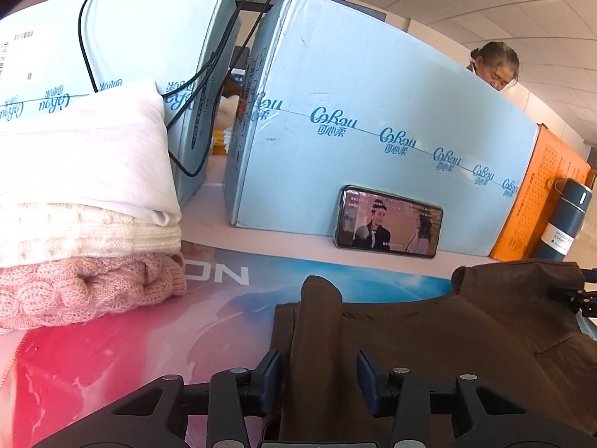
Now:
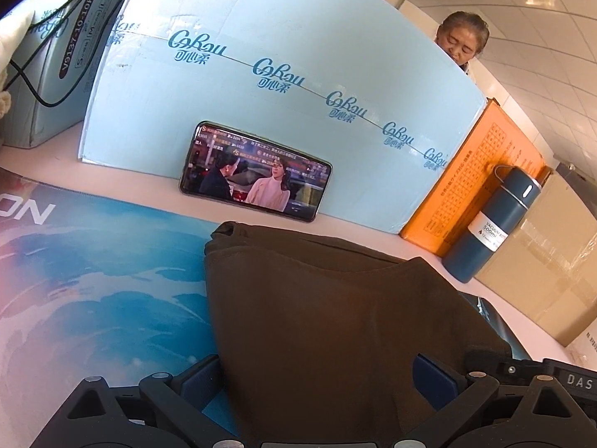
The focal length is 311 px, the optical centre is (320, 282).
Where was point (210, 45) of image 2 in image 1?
[345, 119]
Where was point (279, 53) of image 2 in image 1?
[396, 122]
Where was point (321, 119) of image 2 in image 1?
[431, 172]
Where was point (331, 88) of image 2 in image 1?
[435, 146]
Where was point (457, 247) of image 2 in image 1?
[535, 257]
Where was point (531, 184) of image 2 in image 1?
[584, 191]
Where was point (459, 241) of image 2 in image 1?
[535, 252]
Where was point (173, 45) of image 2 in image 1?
[314, 120]
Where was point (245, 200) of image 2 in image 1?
[384, 247]
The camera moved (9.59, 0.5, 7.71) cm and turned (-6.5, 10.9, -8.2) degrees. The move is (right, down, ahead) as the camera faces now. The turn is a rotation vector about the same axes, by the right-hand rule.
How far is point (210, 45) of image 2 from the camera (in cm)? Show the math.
Same point in image 1: (345, 119)
Lens distortion: too large to triangulate
Estimated depth ≈ 20.2 cm
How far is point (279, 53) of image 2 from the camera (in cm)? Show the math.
Same point in image 1: (396, 122)
Lens distortion: too large to triangulate
Estimated depth ≈ 23.1 cm
